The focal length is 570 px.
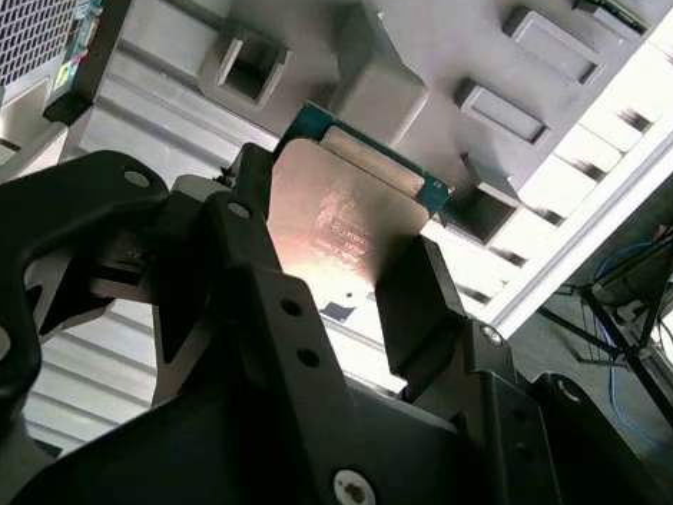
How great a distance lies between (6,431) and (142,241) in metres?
0.04

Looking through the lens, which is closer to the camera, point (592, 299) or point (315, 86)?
point (315, 86)

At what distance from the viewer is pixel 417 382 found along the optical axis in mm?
125

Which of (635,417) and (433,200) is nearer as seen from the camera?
(433,200)

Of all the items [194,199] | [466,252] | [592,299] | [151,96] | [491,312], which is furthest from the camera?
[592,299]

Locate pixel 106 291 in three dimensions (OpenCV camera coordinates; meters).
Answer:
(-0.042, 0.007, 0.100)

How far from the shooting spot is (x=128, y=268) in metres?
0.10

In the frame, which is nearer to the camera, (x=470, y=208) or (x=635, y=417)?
(x=470, y=208)

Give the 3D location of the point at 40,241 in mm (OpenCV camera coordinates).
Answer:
(-42, -2, 78)

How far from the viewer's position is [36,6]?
0.717 feet

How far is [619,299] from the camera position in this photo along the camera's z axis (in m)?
1.40

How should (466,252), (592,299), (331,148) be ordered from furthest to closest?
(592,299) → (466,252) → (331,148)

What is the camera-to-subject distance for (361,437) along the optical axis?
70mm

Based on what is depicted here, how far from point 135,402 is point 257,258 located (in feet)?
1.47

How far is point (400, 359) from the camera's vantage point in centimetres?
13.6

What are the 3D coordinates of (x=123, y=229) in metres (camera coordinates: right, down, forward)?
(-0.037, -0.004, 0.097)

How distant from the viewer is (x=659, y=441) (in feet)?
5.83

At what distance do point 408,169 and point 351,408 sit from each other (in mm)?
82

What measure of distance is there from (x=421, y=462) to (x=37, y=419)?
1.707 feet

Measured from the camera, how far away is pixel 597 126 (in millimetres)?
373

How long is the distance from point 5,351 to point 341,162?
0.304 ft

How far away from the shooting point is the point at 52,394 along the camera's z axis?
481 mm

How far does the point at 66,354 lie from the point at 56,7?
0.31m
